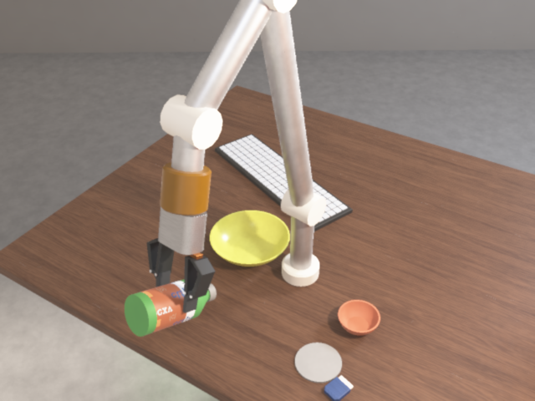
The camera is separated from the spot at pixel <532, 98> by 353 centimeters.
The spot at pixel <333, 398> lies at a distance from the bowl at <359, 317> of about 20 centimeters.
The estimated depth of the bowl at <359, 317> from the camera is 119 centimeters.
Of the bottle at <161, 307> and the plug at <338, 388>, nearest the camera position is the bottle.
